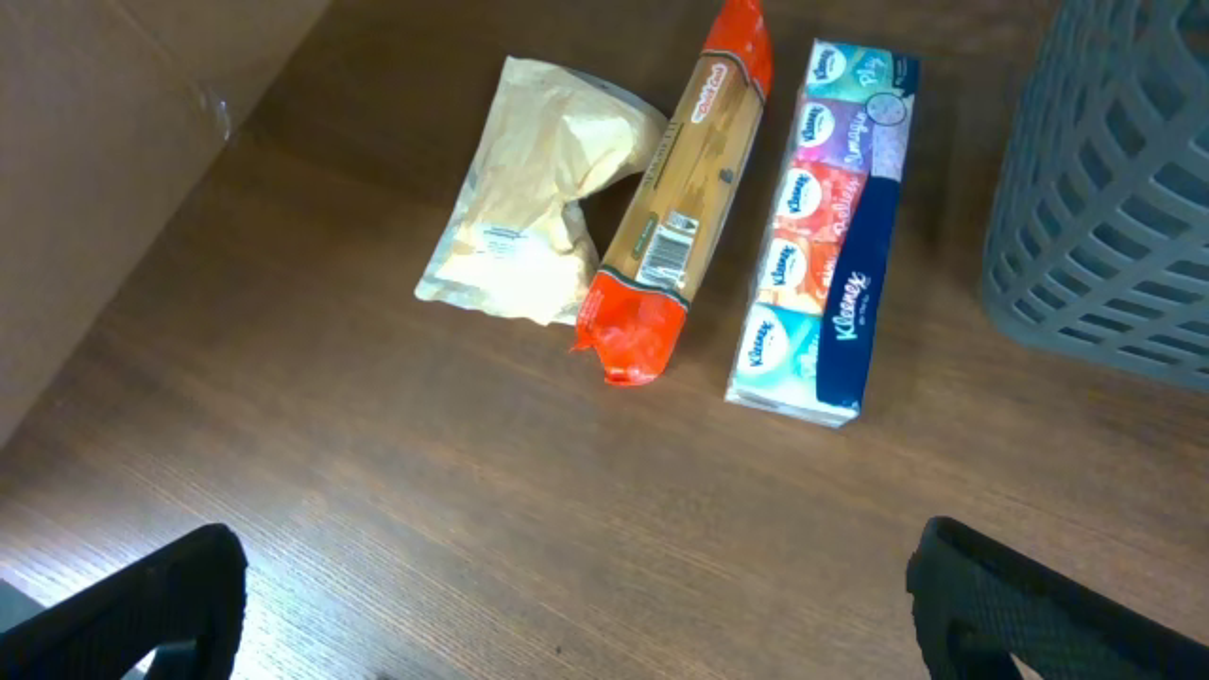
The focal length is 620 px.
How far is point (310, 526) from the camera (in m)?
0.415
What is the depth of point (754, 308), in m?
0.371
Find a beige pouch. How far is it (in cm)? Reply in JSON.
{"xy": [573, 133], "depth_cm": 44.8}
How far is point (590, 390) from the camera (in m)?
0.424
